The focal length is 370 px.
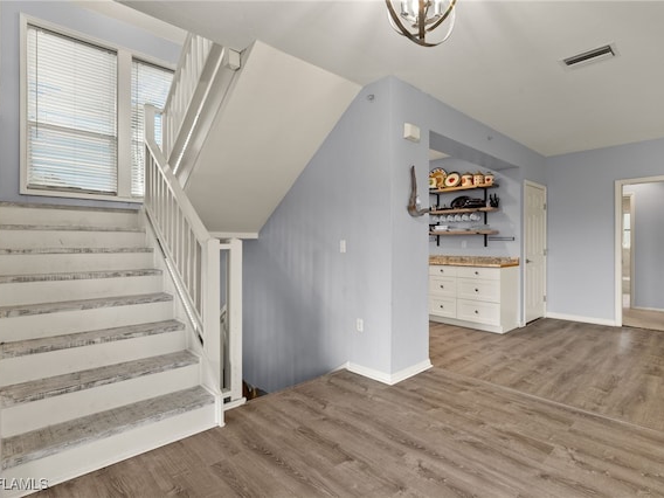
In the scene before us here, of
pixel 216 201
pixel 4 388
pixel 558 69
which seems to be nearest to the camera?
pixel 4 388

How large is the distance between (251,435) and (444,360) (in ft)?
6.92

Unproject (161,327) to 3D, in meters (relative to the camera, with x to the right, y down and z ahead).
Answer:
(-1.17, 0.55, 2.58)

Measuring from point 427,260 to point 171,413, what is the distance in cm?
235

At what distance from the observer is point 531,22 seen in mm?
2286

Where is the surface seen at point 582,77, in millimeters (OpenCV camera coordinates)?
(2100, -1432, 3033)

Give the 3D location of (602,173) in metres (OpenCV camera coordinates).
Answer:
(3.86, -1.08, 5.16)

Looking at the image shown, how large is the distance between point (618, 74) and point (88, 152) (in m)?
5.56

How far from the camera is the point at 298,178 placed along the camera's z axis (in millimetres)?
3842

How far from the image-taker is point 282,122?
3182mm

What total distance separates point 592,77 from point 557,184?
2.91m

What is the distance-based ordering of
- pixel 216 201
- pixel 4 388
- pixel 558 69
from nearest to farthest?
1. pixel 4 388
2. pixel 558 69
3. pixel 216 201

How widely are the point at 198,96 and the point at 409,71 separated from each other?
1.80 metres

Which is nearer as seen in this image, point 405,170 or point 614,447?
point 614,447

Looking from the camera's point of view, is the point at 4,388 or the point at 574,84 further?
the point at 574,84

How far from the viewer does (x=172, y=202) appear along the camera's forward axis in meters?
2.96

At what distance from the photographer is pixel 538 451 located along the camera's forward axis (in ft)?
6.56

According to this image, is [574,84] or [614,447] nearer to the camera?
[614,447]

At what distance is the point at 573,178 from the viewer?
543cm

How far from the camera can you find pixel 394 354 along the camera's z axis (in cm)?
301

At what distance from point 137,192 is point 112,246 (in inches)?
76.5

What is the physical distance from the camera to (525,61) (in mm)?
2759

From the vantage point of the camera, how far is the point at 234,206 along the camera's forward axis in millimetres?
3927
